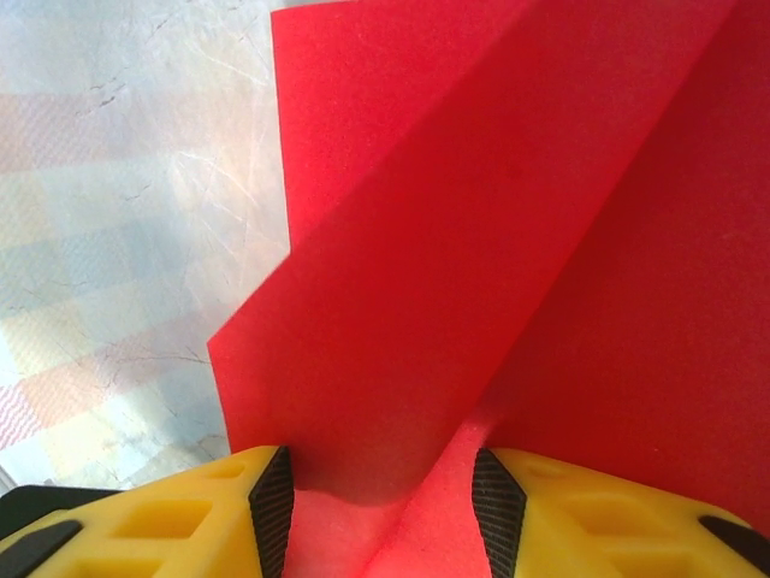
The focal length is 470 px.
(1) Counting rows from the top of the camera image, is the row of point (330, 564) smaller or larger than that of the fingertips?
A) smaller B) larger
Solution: B
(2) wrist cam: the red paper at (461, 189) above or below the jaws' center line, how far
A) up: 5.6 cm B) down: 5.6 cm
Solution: A
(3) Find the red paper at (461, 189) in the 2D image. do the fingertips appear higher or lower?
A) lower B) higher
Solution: A
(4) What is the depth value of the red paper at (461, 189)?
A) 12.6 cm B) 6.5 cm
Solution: B
